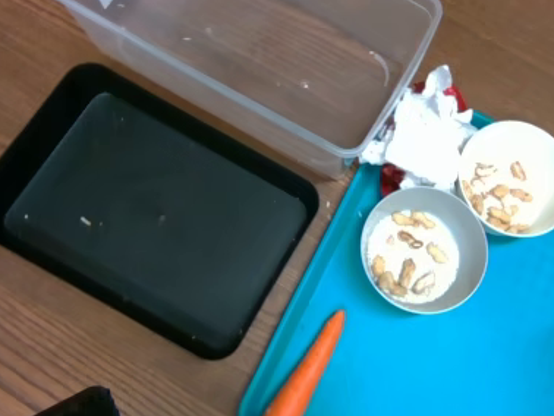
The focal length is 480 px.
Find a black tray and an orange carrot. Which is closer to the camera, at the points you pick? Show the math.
Black tray: pixel (125, 195), depth: about 46.4 cm
Orange carrot: pixel (287, 407), depth: about 41.9 cm
Comparison: 41.9 < 46.4
Answer: orange carrot
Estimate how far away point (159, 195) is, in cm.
46.8
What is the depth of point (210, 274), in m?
0.458
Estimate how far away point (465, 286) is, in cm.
45.6
